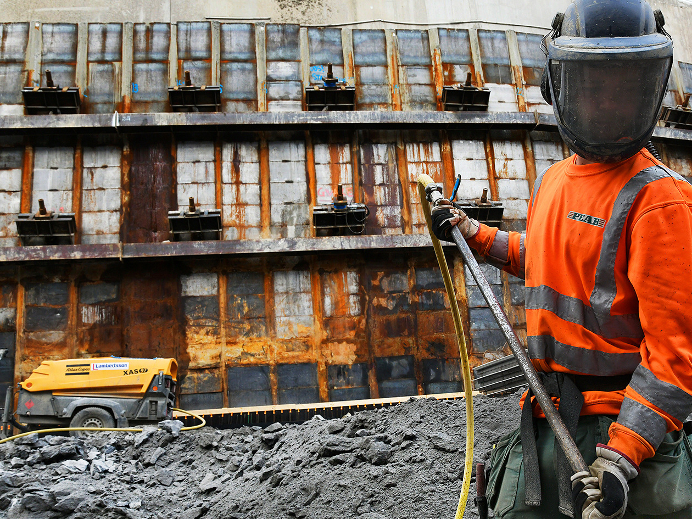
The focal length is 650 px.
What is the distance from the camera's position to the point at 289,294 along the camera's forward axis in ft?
46.8

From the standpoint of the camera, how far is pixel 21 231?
46.5ft

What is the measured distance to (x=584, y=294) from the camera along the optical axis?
215 cm

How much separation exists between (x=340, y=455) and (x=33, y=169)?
1162cm

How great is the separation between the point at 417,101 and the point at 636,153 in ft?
45.3

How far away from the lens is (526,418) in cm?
225

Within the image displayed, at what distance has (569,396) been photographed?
2.12m

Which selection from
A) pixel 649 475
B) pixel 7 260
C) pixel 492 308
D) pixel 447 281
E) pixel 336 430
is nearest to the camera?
pixel 649 475

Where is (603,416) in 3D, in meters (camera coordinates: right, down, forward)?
(0.83, 0.51, 2.05)

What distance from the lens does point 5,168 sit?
14.8 metres

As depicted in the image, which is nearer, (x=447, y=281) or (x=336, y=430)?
(x=447, y=281)

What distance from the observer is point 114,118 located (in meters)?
14.6

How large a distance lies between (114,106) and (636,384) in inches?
593

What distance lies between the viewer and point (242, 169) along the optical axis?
586 inches

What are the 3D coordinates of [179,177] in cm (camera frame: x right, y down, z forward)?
(-367, -183, 1480)

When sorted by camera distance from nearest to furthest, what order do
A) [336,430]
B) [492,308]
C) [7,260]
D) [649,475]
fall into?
1. [649,475]
2. [492,308]
3. [336,430]
4. [7,260]

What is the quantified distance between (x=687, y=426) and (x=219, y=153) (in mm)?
13695

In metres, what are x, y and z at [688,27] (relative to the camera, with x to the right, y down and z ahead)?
(10.37, -7.02, 19.10)

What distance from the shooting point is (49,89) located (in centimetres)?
1465

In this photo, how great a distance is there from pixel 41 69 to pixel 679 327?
1620 centimetres

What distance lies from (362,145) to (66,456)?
9582 millimetres

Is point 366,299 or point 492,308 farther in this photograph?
point 366,299

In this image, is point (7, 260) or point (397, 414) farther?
point (7, 260)
